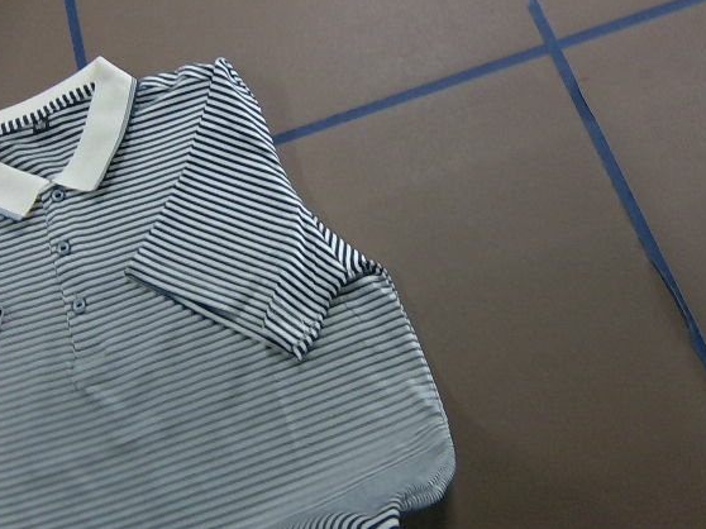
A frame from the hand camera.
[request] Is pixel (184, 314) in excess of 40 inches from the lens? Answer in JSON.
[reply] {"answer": false}
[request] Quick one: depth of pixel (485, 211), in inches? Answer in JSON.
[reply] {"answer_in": 17.9}
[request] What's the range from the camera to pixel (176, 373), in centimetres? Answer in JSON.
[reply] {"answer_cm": 44.3}
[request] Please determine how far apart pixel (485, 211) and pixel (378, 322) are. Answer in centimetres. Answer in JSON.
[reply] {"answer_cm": 12.0}
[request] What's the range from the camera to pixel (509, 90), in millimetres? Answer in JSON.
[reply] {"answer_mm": 480}
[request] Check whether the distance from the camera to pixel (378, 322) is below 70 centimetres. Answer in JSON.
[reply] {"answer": true}
